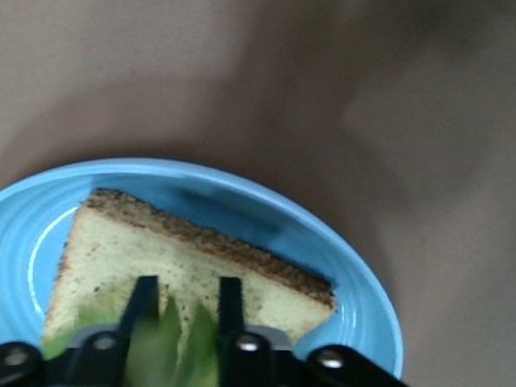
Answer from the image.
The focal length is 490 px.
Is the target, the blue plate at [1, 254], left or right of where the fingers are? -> left
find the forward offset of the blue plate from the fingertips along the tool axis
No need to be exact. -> 5 centimetres
